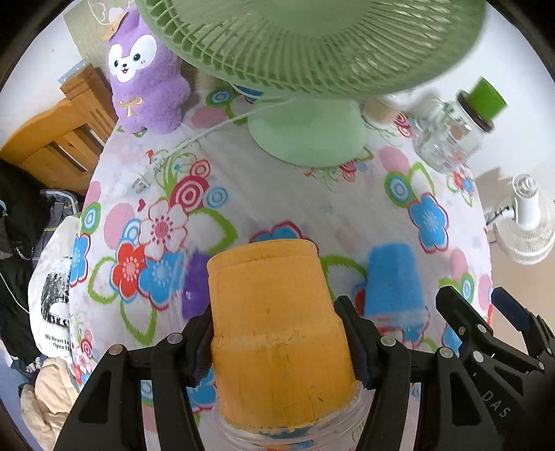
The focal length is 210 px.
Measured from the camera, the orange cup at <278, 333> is 0.070 m away.
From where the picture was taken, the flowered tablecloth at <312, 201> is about 0.250 m away.
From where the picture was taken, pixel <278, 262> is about 0.081 m away.
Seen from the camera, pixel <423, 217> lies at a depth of 0.255 m.
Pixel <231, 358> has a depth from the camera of 0.070 m.
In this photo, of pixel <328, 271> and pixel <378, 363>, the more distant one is pixel <328, 271>.
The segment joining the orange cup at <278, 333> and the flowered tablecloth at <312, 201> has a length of 0.201 m.
